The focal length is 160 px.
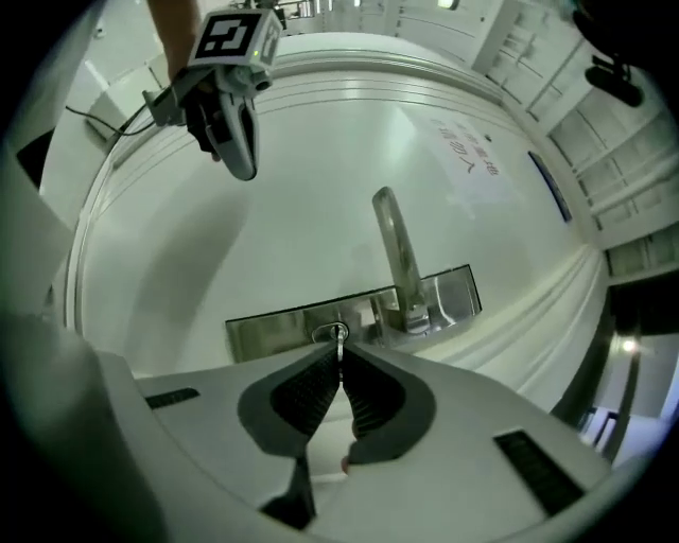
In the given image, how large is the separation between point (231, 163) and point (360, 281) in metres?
0.199

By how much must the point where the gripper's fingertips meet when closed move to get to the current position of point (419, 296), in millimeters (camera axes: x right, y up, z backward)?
(70, 29, -14)

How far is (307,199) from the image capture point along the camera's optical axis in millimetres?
214

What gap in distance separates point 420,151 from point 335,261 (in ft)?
0.864

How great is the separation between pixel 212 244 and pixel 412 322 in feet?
0.882

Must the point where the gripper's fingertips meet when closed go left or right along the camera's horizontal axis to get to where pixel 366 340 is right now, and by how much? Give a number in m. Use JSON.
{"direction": "right", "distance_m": 0.035}

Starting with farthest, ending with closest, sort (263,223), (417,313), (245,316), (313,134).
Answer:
(313,134) > (263,223) > (245,316) > (417,313)

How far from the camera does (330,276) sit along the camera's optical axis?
192mm

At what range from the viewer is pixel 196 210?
0.206 m

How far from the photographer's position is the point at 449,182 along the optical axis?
230mm

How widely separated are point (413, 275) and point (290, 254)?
14.5 centimetres

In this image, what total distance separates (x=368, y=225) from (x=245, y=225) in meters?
0.171

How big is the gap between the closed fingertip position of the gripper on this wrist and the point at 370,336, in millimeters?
77

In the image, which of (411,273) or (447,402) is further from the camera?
(411,273)

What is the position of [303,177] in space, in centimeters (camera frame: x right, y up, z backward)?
(-5.6, 13.5, -22.1)

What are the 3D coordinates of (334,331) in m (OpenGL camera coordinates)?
(-0.007, -0.071, -0.168)

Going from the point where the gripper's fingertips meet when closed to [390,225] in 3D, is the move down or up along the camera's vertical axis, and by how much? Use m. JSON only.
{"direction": "up", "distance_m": 0.090}

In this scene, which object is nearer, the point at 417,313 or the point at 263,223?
the point at 417,313

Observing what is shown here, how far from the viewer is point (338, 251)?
0.199 metres

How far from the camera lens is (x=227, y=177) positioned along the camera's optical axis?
0.219 m

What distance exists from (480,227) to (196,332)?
1.509ft

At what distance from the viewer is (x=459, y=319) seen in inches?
6.97

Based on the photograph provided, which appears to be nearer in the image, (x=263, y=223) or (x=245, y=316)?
(x=245, y=316)

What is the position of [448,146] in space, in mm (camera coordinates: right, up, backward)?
(222, 250, -250)

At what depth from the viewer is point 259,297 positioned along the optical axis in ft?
0.602

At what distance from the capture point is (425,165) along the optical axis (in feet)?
0.770

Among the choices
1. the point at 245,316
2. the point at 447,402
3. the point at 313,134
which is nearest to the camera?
the point at 447,402
